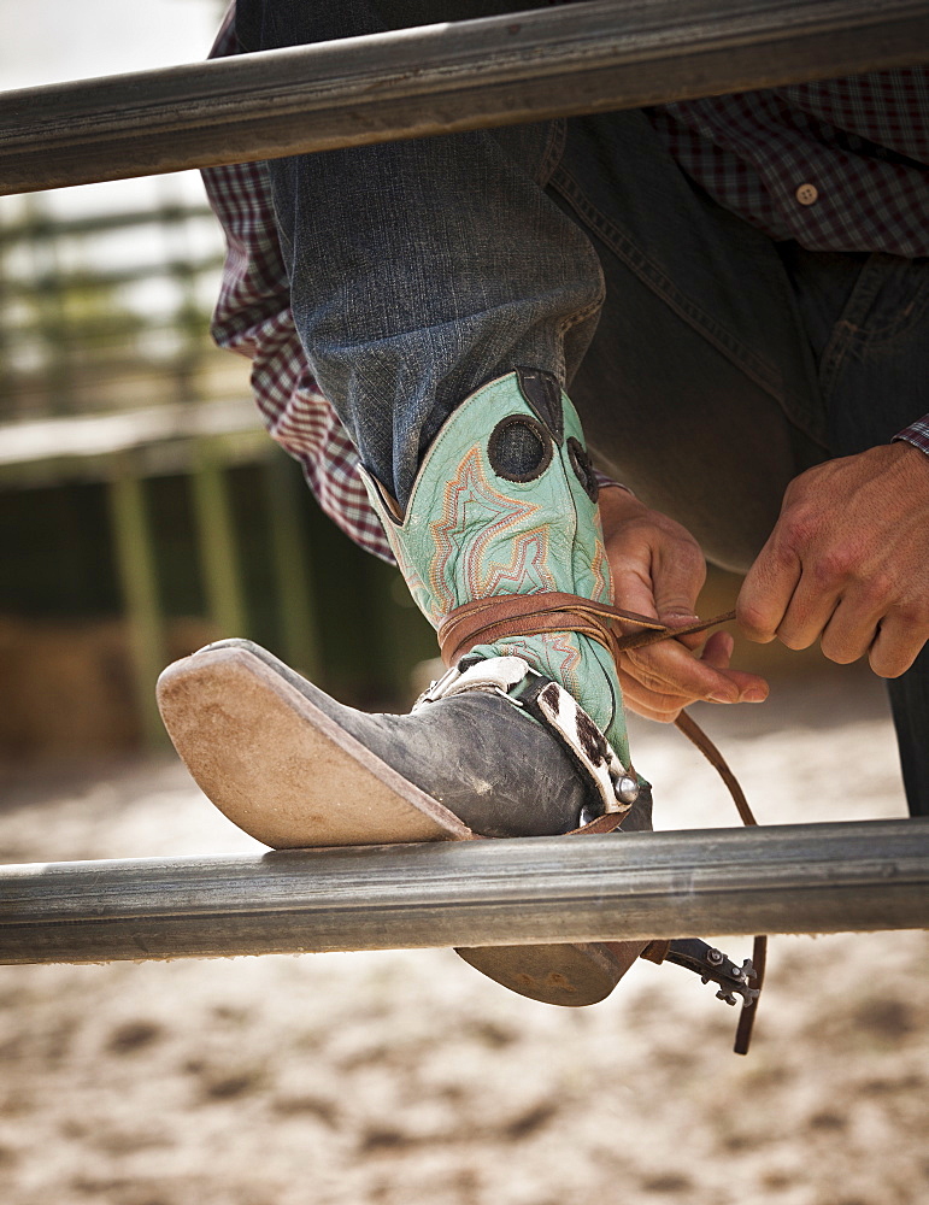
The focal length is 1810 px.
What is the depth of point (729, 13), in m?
0.833
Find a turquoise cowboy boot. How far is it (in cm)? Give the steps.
Position in the image: (477, 712)
Edges: (390, 838), (554, 380)
Size in pixels = √((554 - 390)² + (838 - 380)²) = 486 px
Actual size ≈ 26.4 cm
Depth = focal length · actual size / size in pixels = 1810 · 26.4 / 486 = 98.3 cm
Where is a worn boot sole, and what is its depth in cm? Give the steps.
Position in the image: (339, 799)
Edges: (165, 672), (606, 994)
Size in pixels = √((606 - 165)² + (994 - 672)²) = 546 px
Actual size ≈ 27.1 cm
Depth = focal length · actual size / size in pixels = 1810 · 27.1 / 546 = 89.8 cm
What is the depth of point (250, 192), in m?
1.294
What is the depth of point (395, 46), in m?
0.856
